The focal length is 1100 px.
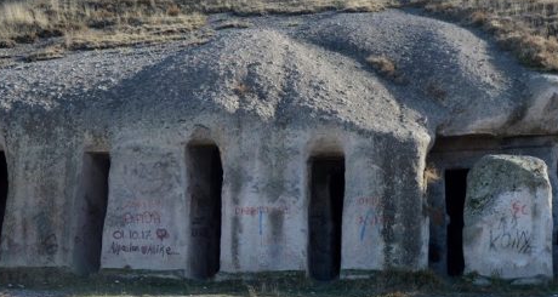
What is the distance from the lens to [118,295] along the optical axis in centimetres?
1833

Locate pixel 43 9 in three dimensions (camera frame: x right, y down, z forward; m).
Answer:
(-6.43, -3.80, 30.33)

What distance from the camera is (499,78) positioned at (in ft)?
71.7

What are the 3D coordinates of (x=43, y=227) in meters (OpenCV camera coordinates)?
(-4.43, 1.48, 20.74)

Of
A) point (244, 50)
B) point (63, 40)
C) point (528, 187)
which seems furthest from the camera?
point (63, 40)

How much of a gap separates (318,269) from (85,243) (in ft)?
14.9

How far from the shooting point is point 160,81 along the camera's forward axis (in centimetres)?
2198

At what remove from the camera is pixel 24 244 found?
20.8m

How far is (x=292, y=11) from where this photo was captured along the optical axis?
27846 mm

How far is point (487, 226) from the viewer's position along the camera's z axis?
62.6ft

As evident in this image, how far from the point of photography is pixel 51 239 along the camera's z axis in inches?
813

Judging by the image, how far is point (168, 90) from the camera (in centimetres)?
2157

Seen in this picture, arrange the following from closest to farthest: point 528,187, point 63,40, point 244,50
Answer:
point 528,187, point 244,50, point 63,40

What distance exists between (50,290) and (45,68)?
6285 mm

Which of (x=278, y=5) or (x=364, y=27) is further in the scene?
(x=278, y=5)

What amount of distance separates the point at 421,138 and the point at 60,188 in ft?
22.5

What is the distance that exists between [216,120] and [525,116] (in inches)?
233

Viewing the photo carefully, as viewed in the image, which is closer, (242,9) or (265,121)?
(265,121)

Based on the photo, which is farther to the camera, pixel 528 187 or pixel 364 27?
pixel 364 27

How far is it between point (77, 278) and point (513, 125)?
8.77 meters

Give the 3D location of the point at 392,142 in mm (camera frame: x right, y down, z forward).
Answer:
(2058, -110, 20012)

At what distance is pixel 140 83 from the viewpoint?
22283 mm

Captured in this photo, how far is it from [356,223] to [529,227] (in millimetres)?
3040
